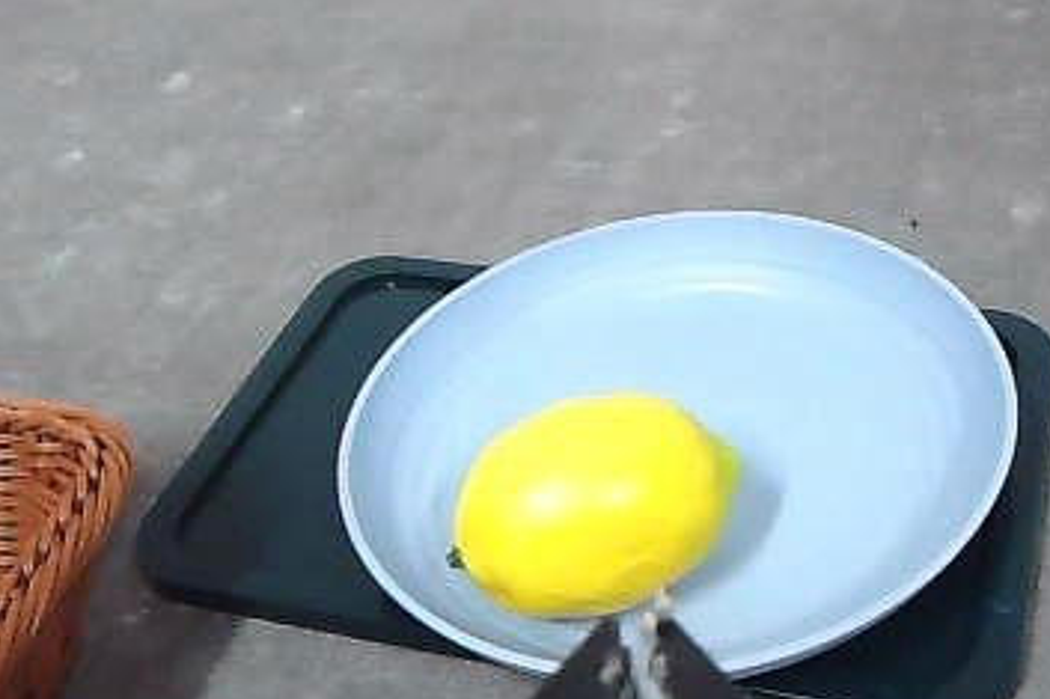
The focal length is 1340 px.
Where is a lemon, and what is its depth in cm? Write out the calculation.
Pixel: (590, 510)
Endpoints: (456, 505), (730, 505)
Span in the image = 730 − 456 = 274 px
Real span ≈ 7.1 cm
Distance = focal length × real span / span in the image = 1340 × 7.1 / 274 = 34.7 cm
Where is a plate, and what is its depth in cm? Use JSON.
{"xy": [852, 385], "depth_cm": 41.7}
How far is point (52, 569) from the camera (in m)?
0.336
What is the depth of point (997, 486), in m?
0.354
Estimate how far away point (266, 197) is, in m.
0.571
